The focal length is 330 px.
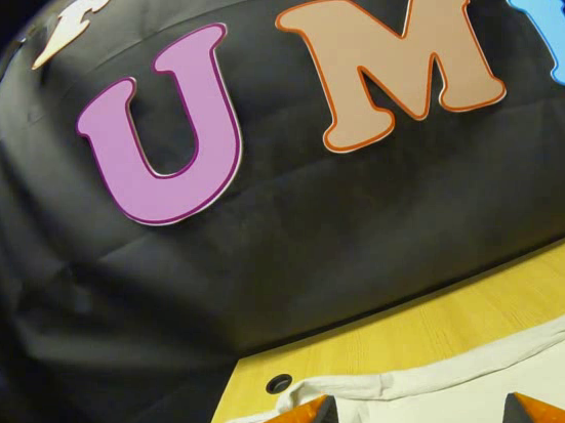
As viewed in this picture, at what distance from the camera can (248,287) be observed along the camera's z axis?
54.3 centimetres

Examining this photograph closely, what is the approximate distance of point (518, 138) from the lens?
0.425 m

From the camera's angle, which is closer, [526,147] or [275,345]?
[526,147]

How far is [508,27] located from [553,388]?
0.634m

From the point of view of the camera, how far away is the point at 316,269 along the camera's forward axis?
525 mm

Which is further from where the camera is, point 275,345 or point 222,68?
point 275,345

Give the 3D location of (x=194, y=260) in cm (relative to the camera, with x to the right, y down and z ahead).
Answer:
(-15.1, 8.4, 53.2)

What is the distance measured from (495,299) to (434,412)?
0.844 ft

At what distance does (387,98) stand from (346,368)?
1.537 feet

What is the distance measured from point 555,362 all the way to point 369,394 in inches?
9.00

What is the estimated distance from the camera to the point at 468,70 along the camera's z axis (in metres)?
0.423

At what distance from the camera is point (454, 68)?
426 millimetres

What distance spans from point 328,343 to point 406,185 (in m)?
0.338

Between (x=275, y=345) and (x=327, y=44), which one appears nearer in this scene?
(x=327, y=44)

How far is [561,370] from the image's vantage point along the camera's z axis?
20.4 cm

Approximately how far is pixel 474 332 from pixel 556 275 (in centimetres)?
19.0

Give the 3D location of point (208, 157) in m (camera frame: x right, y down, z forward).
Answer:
(-0.116, -0.092, 0.485)

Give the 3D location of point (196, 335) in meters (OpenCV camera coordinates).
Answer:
(-0.189, 0.257, 0.598)

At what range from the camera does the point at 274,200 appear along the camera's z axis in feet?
1.636

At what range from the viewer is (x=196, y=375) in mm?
617

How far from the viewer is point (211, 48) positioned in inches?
17.89
